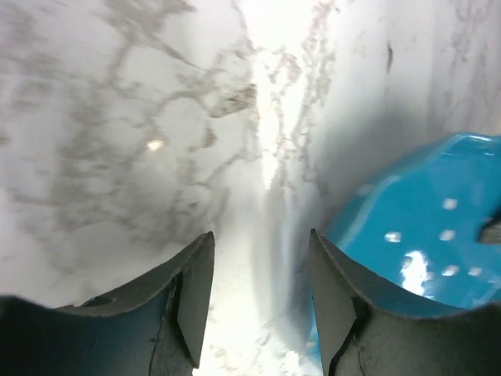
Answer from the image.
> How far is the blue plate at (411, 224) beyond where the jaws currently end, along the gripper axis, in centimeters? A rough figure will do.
About 5 cm.
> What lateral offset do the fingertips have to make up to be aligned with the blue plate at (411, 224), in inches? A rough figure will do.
Right by 4 in.
